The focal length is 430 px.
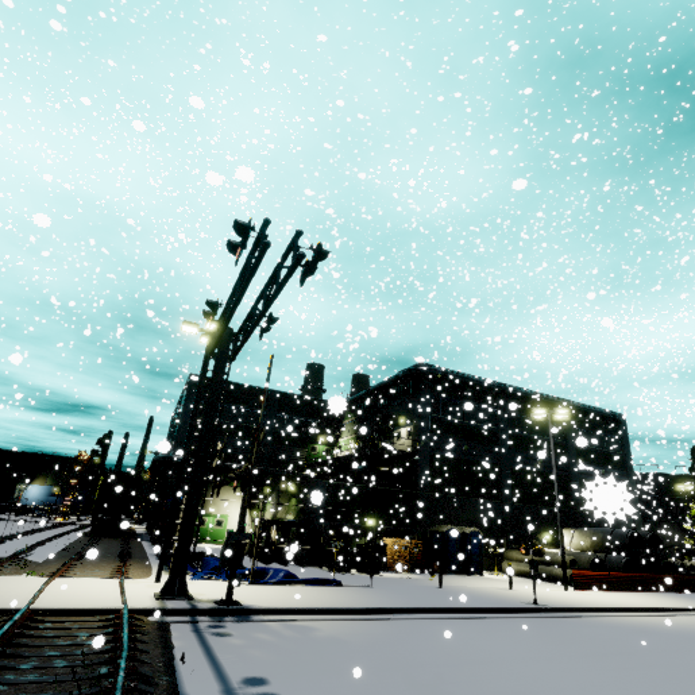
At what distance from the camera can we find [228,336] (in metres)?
16.0

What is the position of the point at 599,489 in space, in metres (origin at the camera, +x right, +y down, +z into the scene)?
(0.94, 0.53, 1.57)

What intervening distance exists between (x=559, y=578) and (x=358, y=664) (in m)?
23.9

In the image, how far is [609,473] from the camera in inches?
1577

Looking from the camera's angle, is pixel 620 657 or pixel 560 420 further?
pixel 560 420

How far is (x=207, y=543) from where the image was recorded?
126ft

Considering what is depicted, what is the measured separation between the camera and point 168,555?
13.4 meters

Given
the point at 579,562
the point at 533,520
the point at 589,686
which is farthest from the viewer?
the point at 533,520

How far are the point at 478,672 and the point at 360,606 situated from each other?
5.41m

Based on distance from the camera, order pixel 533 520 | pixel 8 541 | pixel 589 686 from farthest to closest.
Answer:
pixel 533 520 → pixel 8 541 → pixel 589 686

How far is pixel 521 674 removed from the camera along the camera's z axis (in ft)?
29.5

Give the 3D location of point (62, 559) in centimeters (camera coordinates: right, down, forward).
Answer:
(-1273, 958, 1944)

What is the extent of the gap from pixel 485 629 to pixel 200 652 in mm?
8705

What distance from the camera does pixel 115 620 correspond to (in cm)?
997

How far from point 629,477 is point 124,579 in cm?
4357

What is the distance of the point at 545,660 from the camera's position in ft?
33.2

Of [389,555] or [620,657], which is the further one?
[389,555]

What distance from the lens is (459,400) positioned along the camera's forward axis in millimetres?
35249

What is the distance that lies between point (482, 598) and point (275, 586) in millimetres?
8434

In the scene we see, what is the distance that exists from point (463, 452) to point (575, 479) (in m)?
12.3

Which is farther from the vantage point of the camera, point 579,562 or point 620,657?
point 579,562

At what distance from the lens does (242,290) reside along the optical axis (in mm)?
11030

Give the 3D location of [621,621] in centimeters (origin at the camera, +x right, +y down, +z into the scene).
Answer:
(1058, 1062, 1619)
